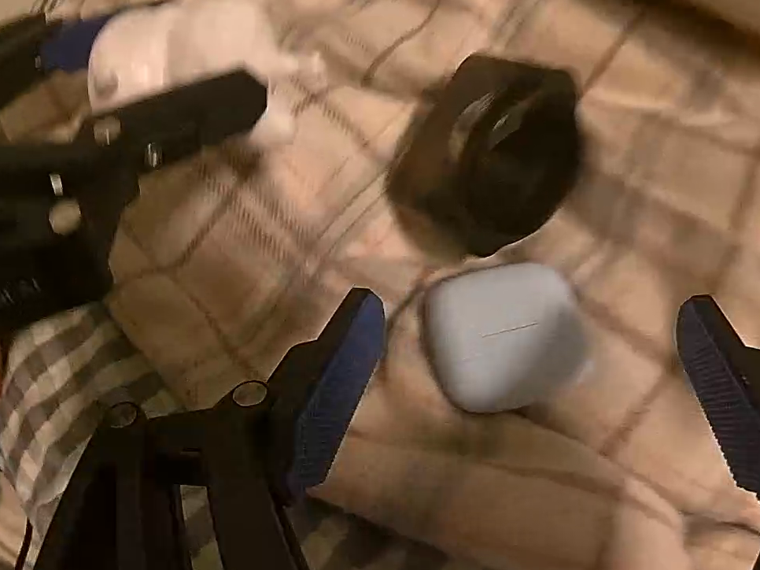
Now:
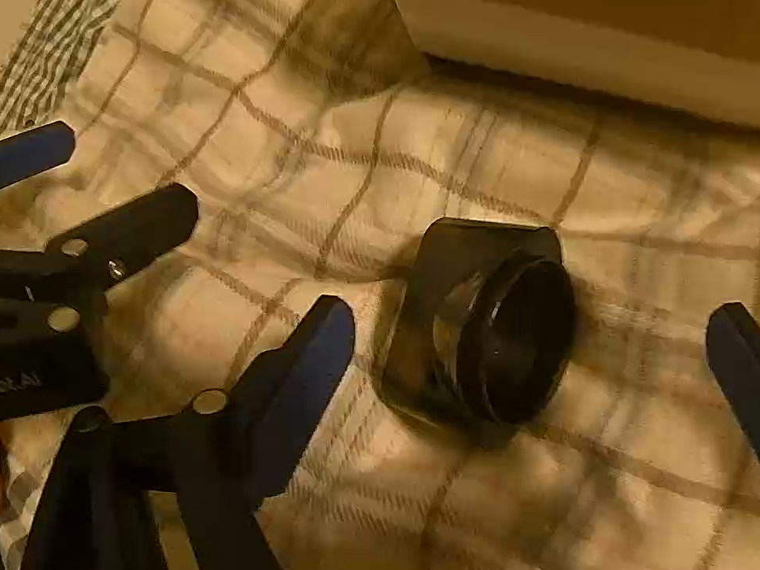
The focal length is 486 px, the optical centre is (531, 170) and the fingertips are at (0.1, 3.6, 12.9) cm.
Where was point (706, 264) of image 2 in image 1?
[704, 149]
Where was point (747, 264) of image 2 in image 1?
[741, 158]
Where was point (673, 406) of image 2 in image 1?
[643, 263]
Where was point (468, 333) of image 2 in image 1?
[474, 137]
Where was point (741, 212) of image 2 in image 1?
[749, 120]
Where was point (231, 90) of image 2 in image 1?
out of view
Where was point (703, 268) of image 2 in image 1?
[701, 152]
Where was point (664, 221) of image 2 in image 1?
[678, 110]
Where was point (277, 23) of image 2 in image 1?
out of view
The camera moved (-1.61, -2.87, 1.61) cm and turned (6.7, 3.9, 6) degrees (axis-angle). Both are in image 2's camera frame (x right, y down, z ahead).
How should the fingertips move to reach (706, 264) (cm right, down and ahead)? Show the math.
Same point in image 1: (704, 149)
Lens distortion: too large to triangulate
Depth by eye ~ 17.4 cm
Right of the camera ~ 6.7 cm
Down from the camera ~ 3.6 cm
From the fingertips = (right, down, depth) - fingertips = (6.7, 3.6, 17.4) - (0.1, 3.6, 12.9) = (6.6, 0.0, 4.5) cm
Would closing now pinch that exact spot? no
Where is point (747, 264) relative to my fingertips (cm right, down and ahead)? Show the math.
Same point in image 1: (741, 158)
Lens distortion: too large to triangulate
Depth by eye ~ 16.8 cm
Right of the camera ~ 8.1 cm
Down from the camera ~ 3.5 cm
From the fingertips = (right, down, depth) - fingertips = (8.1, 3.5, 16.8) - (0.1, 3.6, 12.9) = (8.0, -0.1, 3.9) cm
Would closing now pinch that exact spot? no
